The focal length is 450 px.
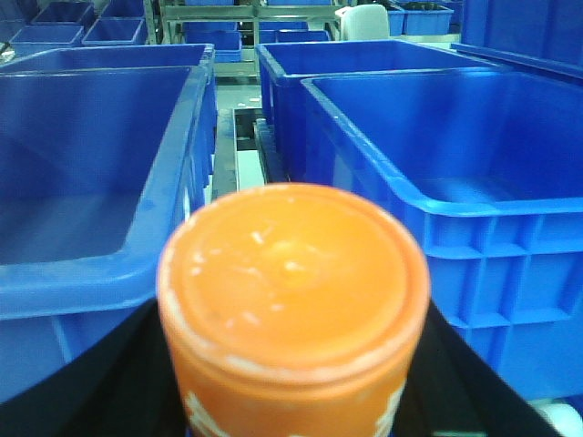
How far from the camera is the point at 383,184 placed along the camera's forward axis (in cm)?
30.0

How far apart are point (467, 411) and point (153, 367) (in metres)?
0.06

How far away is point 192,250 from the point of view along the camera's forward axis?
0.280ft

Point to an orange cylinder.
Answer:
[291,281]

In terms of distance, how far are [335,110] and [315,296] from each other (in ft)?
1.24

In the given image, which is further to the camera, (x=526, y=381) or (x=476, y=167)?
(x=476, y=167)

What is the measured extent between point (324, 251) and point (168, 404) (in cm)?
4.1

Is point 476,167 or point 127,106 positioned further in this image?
point 476,167

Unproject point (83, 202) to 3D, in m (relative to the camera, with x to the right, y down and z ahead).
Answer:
(-0.248, 0.006, 0.574)

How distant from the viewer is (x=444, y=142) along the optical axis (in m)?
0.65

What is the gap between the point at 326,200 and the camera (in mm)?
96

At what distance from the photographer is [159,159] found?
289 millimetres

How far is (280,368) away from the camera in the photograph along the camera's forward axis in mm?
69

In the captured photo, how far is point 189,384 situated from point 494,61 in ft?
2.74

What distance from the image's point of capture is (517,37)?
724mm

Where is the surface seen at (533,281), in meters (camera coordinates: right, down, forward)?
(0.150, 0.050, 0.271)

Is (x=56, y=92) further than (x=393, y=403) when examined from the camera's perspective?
Yes

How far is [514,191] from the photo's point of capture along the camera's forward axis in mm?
618
